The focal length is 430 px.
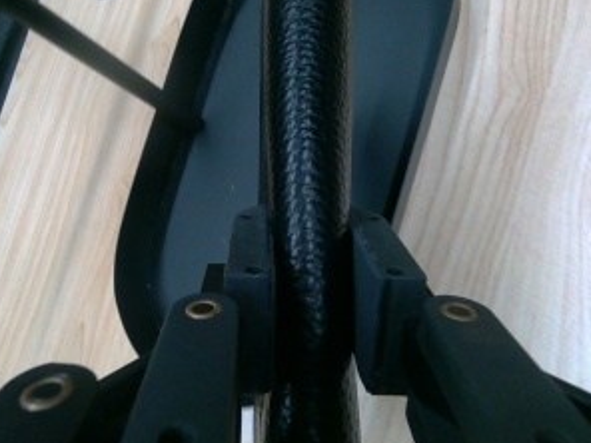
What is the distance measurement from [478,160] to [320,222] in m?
0.15

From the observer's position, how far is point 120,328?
280 mm

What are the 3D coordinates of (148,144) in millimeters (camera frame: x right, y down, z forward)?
(-89, -47, 257)

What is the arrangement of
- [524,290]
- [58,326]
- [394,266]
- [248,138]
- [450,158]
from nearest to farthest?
1. [394,266]
2. [524,290]
3. [450,158]
4. [248,138]
5. [58,326]

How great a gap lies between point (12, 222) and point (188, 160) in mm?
180

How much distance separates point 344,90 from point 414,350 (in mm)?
61

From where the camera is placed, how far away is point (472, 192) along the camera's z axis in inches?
8.50

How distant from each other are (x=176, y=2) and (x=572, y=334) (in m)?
0.32

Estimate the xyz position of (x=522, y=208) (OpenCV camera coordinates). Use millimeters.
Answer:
(104, -6, 207)

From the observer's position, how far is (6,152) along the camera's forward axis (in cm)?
36.0

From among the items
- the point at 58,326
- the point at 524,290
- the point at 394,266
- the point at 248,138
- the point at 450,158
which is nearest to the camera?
the point at 394,266

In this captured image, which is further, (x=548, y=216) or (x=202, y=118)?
(x=202, y=118)

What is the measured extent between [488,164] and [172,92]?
183mm

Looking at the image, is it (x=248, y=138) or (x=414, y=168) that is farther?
(x=248, y=138)

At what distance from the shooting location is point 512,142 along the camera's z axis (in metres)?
0.21

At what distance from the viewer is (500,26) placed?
224mm

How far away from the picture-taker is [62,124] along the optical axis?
0.34 meters

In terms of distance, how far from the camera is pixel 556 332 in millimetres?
194

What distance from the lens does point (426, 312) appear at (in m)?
0.07

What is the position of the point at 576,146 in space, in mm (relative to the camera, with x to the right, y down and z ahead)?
(126, -34, 203)

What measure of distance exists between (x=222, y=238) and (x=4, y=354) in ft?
0.69

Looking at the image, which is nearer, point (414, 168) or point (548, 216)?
point (548, 216)

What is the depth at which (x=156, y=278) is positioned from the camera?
0.890 feet
